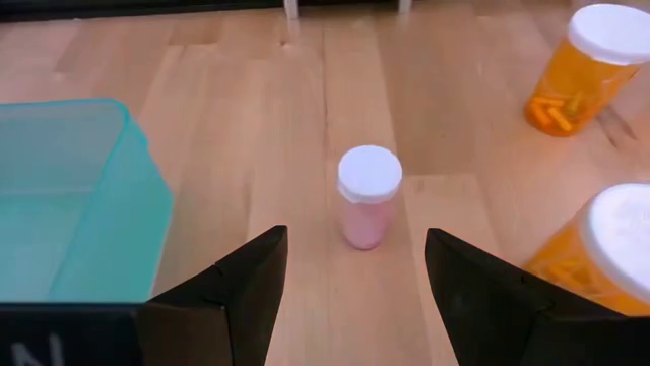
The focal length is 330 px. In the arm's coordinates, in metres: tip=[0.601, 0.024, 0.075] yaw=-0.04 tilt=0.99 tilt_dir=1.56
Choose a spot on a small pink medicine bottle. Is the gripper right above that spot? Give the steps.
Small pink medicine bottle: pixel (370, 196)
Where the gripper would land: (355, 307)
Offset right in the image ≈ 0.007 m
Offset up in the image ≈ 0.028 m
Image right, in the arm's axes = (cos(yaw), sin(yaw)) = (cos(-0.04), sin(-0.04)) = (0.999, -0.040)
Image up, in the arm's axes = (-sin(yaw), cos(yaw)) = (0.040, 0.999)
Move = offset right × image right + offset up × image up = 0.007 × (0.999, -0.040) + 0.028 × (0.040, 0.999) = (0.008, 0.028) m
New position = tip + move = (0.601, 0.024) + (0.008, 0.028) = (0.609, 0.052) m
Length of the move = √(0.008² + 0.028²) = 0.029 m
Lined up (within 0.02 m)? 0.029 ≥ 0.02, so no
